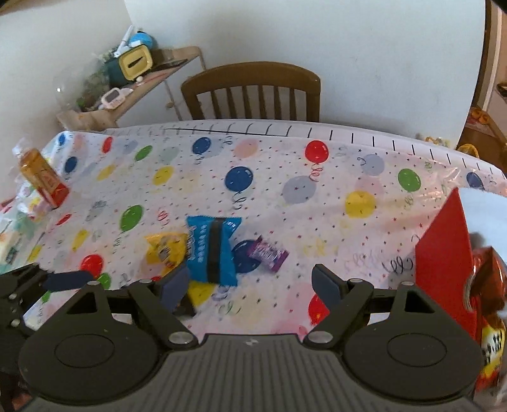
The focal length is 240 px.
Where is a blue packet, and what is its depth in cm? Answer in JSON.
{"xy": [210, 262], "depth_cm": 24.0}
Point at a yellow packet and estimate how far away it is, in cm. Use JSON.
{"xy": [170, 245], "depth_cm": 24.9}
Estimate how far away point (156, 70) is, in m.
0.814
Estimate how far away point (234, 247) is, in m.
0.276
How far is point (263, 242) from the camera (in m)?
0.262
